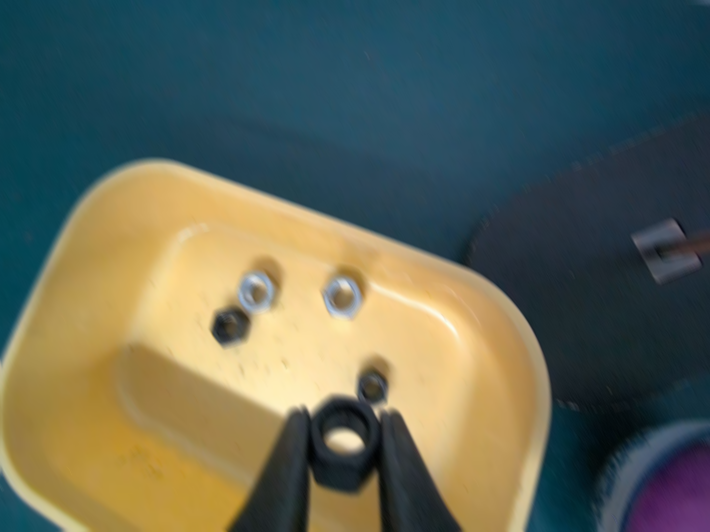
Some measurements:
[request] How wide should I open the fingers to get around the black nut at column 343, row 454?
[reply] 0.7 in
